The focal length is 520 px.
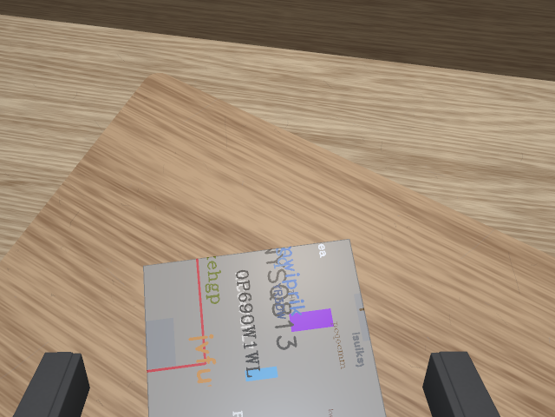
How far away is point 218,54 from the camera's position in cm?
53.4

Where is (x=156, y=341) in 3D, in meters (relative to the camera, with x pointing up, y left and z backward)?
(-0.091, 0.083, -0.353)

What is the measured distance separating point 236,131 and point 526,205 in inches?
10.58

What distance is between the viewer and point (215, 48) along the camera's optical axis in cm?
53.7

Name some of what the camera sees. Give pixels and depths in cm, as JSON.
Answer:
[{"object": "box", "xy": [260, 335], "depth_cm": 35.4}]

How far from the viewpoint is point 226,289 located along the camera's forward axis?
36.7 centimetres

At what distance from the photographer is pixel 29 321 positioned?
16.73 inches

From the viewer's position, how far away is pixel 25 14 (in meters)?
1.50

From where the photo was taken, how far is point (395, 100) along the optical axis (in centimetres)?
50.9

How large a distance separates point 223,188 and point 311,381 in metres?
0.20

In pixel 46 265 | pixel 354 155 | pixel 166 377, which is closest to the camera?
pixel 166 377

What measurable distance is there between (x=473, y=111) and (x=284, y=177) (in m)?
0.19

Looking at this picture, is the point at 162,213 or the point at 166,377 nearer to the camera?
the point at 166,377

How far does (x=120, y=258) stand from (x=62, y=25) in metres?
0.28

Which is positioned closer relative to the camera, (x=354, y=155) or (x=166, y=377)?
(x=166, y=377)

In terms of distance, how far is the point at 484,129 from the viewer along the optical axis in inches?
19.48

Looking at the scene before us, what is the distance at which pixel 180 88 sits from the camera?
0.52m

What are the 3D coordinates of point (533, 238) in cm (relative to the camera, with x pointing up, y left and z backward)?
(-2.5, -21.8, -45.1)
